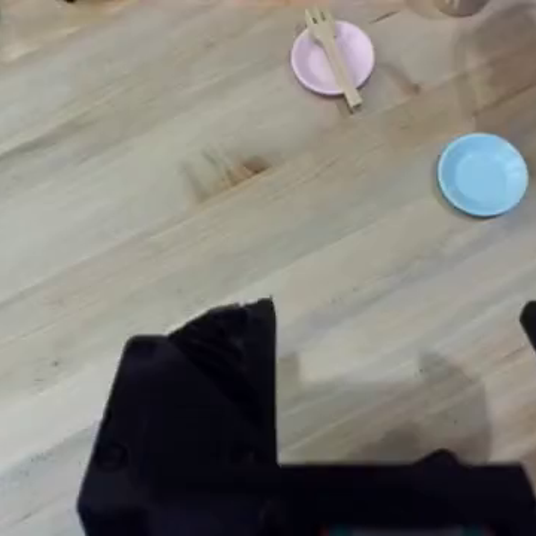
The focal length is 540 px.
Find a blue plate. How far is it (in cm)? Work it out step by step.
Location: (481, 166)
Endpoints: (438, 175), (527, 175)
Size in pixels = 527 - 438 = 89 px
True size ≈ 7.9 cm
Distance from the camera = focal length * true size / size in pixels = 540 * 7.9 / 89 = 47.9 cm
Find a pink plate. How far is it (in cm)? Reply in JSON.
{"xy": [308, 60], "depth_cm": 52.7}
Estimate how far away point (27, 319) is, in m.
0.486
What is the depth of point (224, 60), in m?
0.536
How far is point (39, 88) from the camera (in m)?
0.538
